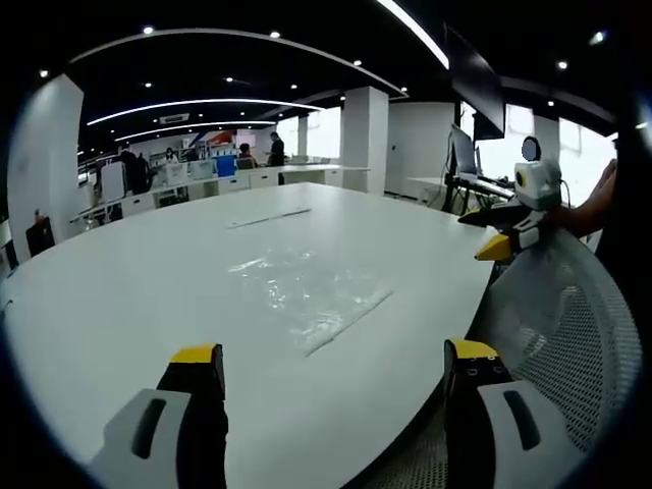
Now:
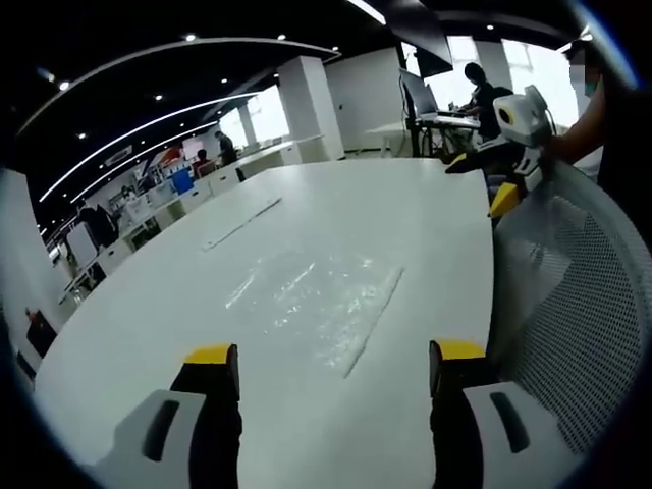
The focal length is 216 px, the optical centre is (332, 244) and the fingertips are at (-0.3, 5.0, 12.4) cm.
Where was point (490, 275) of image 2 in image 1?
[471, 314]
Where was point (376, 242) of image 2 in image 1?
[378, 266]
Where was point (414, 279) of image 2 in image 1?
[399, 302]
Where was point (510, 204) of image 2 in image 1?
[502, 254]
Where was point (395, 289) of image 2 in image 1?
[379, 304]
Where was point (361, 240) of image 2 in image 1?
[366, 260]
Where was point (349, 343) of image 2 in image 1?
[321, 332]
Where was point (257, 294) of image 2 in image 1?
[258, 274]
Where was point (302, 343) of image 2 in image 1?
[280, 320]
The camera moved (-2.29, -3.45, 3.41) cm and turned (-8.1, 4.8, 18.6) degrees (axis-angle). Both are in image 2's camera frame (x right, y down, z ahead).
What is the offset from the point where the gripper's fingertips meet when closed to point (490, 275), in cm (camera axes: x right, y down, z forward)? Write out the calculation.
Match in image 1: (471, 314)
Lens distortion: too large to triangulate
Depth by eye ≈ 22.7 cm
Right of the camera ≈ 20.9 cm
Down from the camera ≈ 4.1 cm
From the fingertips = (right, down, depth) − fingertips = (20.9, 4.1, 22.7) − (-0.3, 5.0, 12.4) = (21.2, -0.9, 10.3) cm
Would the fingertips close on that exact spot? no
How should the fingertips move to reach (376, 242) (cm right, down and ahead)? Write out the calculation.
Match in image 1: (378, 266)
Lens distortion: small
Corrected for the turn = (378, 266) rotated by (8.1, -4.8, -18.6) degrees = (359, 223)
Parallax in y = 223 − 242 = -19 px
Pixels from centre = 223 − 244 = -21 px
Depth = (focal length × move down − pixels from centre × move ahead) / parallax = (216 × (-3.45) − (-21) × 3.41) / (-19) = (-745.2 − (-71.61)) / (-19) = -673.59 / (-19) = 35.5 cm
Right of the camera = (x − centre x) × depth / focal length = (376 − 332) × 35.5 / 216 = 7.2 cm
Down from the camera = (y − centre y) × depth / focal length = (242 − 244) × 35.5 / 216 = -0.3 cm
From the fingertips = (right, down, depth) − fingertips = (7.2, -0.3, 35.5) − (-0.3, 5.0, 12.4) = (7.5, -5.3, 23.1) cm
Would the fingertips close on that exact spot? no
